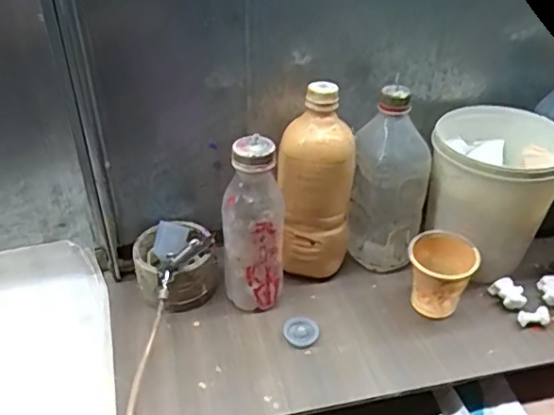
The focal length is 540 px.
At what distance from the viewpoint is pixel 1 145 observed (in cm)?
60.7

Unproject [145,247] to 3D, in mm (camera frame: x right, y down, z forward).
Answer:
(-145, 44, 591)

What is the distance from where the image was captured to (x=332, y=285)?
2.028 feet

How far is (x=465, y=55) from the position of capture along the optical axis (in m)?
0.60

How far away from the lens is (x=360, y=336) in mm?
552

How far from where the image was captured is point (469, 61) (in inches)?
24.13

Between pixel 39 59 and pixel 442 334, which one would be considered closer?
pixel 39 59

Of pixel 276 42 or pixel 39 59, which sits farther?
pixel 276 42

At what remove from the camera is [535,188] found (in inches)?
22.17

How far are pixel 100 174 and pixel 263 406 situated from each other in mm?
272

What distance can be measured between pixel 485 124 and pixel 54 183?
0.48m

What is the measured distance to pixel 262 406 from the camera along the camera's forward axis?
19.04 inches

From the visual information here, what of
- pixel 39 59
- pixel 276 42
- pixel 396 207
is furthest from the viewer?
pixel 396 207

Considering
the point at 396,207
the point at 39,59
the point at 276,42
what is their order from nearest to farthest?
the point at 39,59 < the point at 276,42 < the point at 396,207

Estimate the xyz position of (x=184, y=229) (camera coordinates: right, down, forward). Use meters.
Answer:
(-0.103, 0.025, 0.597)

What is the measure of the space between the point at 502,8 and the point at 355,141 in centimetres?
21.3

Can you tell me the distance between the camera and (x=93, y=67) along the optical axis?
1.595ft

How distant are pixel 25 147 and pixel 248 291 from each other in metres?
0.32

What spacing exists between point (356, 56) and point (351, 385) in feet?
1.07

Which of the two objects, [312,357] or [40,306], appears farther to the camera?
[40,306]

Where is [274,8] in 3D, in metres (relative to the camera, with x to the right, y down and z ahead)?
(-0.003, -0.187, 0.510)

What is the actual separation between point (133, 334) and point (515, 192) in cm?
41.1

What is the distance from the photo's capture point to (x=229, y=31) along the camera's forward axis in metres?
0.51
